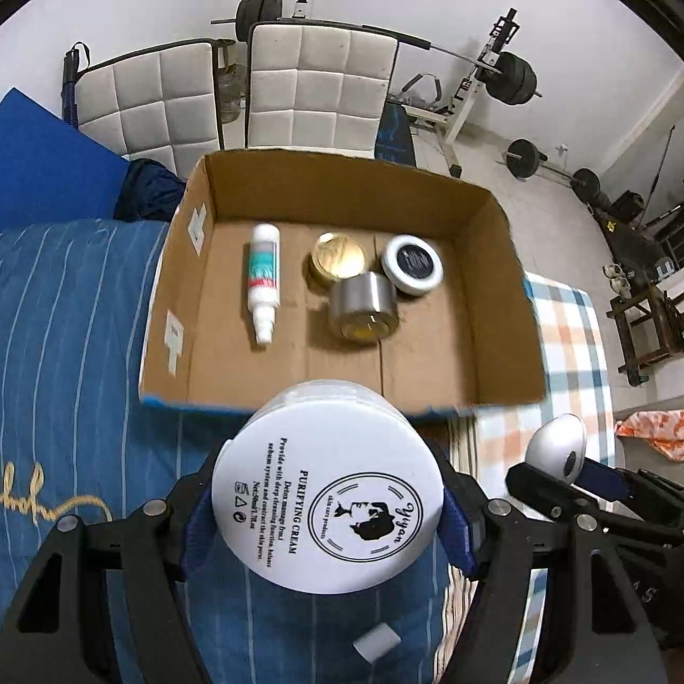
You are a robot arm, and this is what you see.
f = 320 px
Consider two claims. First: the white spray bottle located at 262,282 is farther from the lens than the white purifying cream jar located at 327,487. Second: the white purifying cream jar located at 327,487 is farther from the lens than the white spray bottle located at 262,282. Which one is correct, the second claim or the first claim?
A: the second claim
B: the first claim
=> B: the first claim
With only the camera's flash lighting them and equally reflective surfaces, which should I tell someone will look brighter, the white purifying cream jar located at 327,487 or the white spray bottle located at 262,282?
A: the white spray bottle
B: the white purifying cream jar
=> B: the white purifying cream jar
